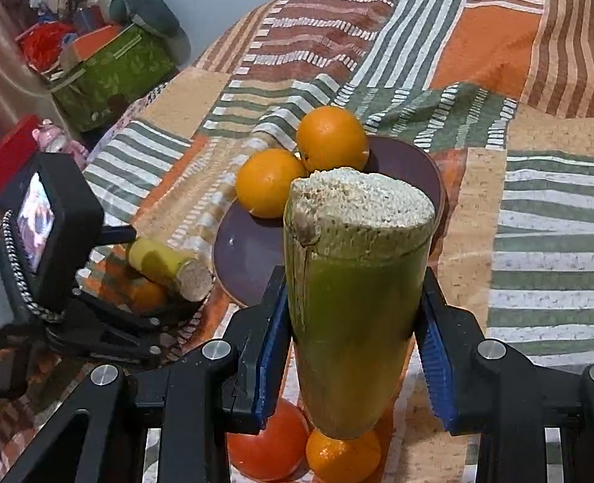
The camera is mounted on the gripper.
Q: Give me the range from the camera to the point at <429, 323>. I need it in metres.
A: The camera is 0.092 metres from the point at <429, 323>.
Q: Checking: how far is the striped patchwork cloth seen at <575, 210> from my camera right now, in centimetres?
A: That's 21.7 centimetres.
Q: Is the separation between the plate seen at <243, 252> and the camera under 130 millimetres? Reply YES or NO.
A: NO
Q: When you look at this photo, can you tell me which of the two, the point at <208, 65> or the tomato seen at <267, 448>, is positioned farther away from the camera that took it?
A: The point at <208, 65>, by depth.
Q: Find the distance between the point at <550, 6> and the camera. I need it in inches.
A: Roughly 13.7 inches.
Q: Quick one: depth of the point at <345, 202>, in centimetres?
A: 8.7 centimetres or so.
